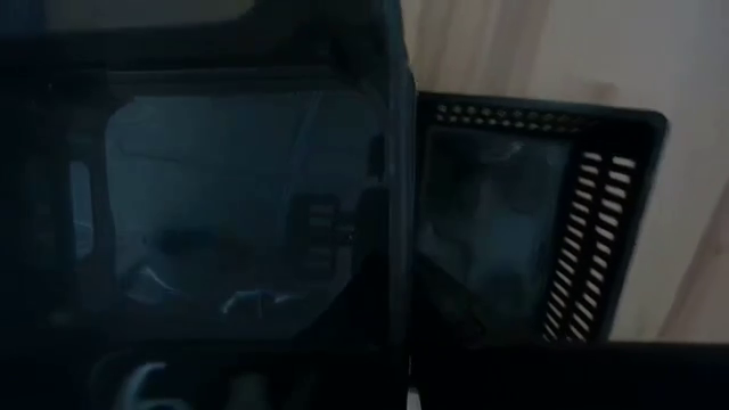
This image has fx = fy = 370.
Can you estimate how far the surface at [530, 146] is from the surface at [216, 296]? Roughly 0.197 meters in a straight line.
Find the distance between the surface at [216, 296] and the camera. Estimated at 0.211 meters.
Range to the surface at [74, 190]? About 0.200 meters.
At what distance from the camera does the surface at [215, 120] appear? It's about 0.189 meters away.
Now find how far the surface at [215, 120] is from the surface at [74, 190]. Close to 0.090 meters.
